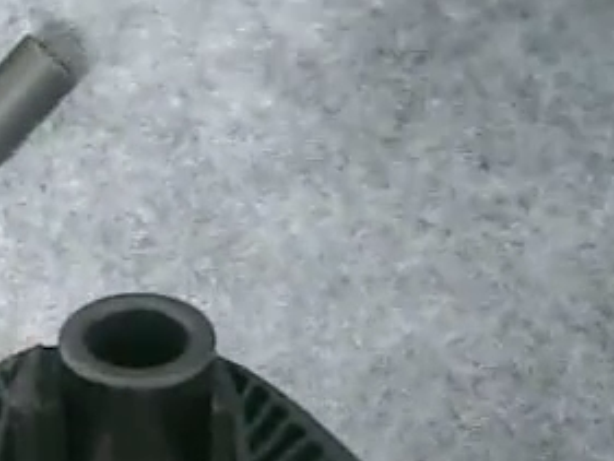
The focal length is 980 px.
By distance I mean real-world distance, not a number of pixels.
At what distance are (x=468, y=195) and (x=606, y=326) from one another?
0.144 ft

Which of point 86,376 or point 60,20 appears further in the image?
point 60,20

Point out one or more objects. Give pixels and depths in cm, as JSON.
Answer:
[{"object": "black sleeve", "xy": [134, 455], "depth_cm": 11.6}]

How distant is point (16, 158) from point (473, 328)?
0.417ft

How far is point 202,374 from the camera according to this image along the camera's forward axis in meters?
0.12

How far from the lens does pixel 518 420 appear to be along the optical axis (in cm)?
24.4

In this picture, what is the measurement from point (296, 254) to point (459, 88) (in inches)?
2.28

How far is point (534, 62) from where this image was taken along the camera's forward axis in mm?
250

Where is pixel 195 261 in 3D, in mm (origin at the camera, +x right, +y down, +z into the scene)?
(-29, 8, 254)

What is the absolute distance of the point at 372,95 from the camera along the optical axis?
0.829 feet

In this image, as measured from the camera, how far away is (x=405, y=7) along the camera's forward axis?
0.25 m

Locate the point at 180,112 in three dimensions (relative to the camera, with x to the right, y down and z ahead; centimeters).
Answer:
(-3.3, -3.1, 25.7)

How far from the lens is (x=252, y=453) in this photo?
110mm

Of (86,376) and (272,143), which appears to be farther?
(272,143)

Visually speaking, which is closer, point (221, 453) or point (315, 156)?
point (221, 453)

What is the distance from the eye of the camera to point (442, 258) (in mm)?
248

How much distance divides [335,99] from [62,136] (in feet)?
0.24

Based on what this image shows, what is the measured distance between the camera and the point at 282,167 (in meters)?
0.25
